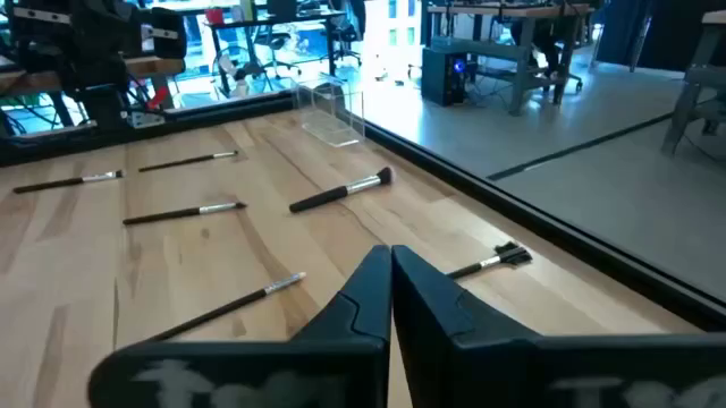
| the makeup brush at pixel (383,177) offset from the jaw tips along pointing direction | 13.2 inches |
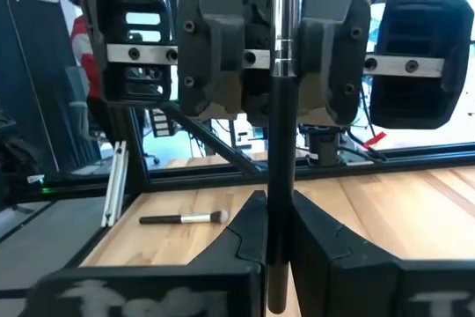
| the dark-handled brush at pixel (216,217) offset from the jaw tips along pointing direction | 10.5 inches |
